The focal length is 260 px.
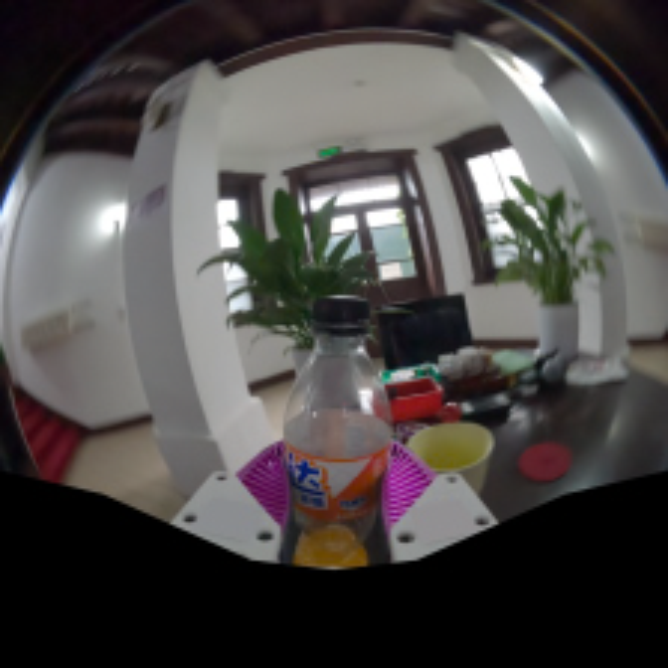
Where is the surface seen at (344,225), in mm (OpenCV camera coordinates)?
(129, -1576, 3604)

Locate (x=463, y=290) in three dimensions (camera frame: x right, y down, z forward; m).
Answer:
(1.660, -0.542, 3.065)

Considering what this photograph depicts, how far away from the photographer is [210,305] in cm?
121.5

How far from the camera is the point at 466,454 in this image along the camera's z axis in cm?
24.6

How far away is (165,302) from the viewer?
101.2 cm

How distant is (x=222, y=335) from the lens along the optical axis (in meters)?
1.291

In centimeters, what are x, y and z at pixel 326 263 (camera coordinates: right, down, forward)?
(-2.1, -15.8, 58.6)

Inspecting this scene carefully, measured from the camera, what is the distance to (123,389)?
224.8cm

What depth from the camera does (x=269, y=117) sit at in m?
2.198

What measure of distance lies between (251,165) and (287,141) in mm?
673

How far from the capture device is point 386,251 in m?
3.573

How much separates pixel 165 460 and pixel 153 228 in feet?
4.415

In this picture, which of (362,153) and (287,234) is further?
(362,153)

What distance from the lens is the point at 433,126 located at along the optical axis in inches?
101.76

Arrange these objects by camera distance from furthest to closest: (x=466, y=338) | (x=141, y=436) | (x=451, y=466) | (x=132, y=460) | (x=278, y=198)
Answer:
(x=141, y=436) > (x=132, y=460) > (x=466, y=338) > (x=278, y=198) > (x=451, y=466)

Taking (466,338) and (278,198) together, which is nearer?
(278,198)

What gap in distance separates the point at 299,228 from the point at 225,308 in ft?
3.120

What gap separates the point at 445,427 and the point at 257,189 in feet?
13.002

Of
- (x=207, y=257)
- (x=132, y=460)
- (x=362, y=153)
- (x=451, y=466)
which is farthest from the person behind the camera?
(x=362, y=153)

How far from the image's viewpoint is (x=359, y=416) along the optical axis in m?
0.097

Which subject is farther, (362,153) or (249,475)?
(362,153)

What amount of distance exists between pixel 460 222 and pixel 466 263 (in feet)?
1.859

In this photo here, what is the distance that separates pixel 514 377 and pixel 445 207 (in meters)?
3.166
